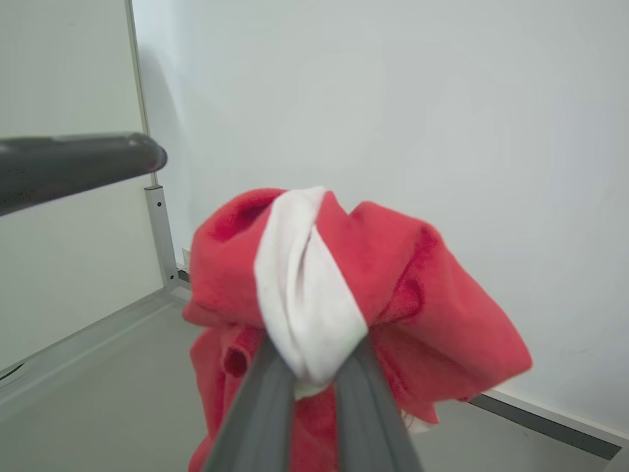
Q1. Could you check which is nearer to the camera, the spot at [108, 364] or the spot at [179, 257]?
A1. the spot at [108, 364]

Q2. How far away from the viewer does the spot at [247, 97] sit?
A2. approx. 30.0 inches

Q3. Checking: how far is the spot at [179, 257] from the spot at [609, 191]?
A3. approx. 41.5 inches

Q4. Which has the larger distance to the camera, the spot at [59, 379] or the spot at [609, 191]?
A4. the spot at [59, 379]

Q5. Determine whether the spot at [603, 369] is positioned at a distance of less than 10 inches from the camera. (yes/no)
A5. no

Q6. Determine the distance from the spot at [108, 364] to the spot at [247, 97].
A6. approx. 28.7 inches

Q7. what is distance of the spot at [27, 358] to the camera
A7. approx. 26.1 inches

